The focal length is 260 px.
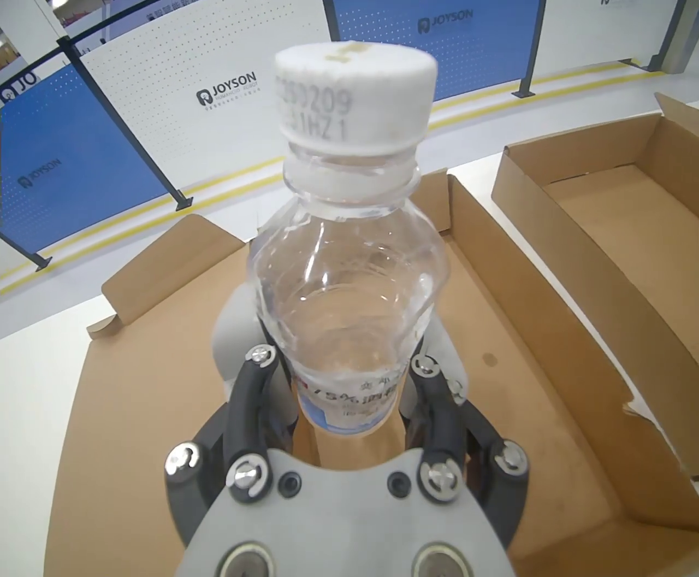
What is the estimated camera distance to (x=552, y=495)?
16.5cm

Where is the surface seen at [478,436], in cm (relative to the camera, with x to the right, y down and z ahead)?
(4.1, 4.2, 7.8)

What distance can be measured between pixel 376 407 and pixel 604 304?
0.707 ft

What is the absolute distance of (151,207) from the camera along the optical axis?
213.1 cm

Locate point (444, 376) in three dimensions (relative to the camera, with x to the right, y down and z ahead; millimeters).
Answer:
(37, 28, 96)

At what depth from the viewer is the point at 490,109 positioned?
6.265 feet

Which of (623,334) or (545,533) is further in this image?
(623,334)

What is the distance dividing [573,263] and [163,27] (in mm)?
2212

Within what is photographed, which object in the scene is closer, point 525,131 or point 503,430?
point 503,430

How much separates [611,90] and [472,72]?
107.7 centimetres

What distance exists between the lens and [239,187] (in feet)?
6.679

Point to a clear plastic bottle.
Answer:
(350, 262)

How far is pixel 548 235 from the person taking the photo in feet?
0.788

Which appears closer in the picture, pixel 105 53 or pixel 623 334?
pixel 623 334

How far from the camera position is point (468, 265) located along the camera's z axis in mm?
274

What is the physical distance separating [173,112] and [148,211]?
87.9cm

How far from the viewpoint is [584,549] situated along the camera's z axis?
0.472ft

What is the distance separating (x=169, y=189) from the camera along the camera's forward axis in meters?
2.027
